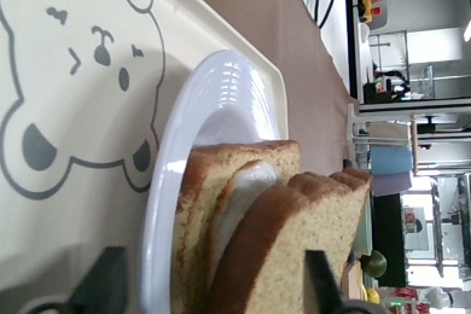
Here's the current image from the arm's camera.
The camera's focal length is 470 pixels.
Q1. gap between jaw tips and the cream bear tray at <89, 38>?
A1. 4.4 inches

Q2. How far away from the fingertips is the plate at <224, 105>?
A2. 4.3 inches

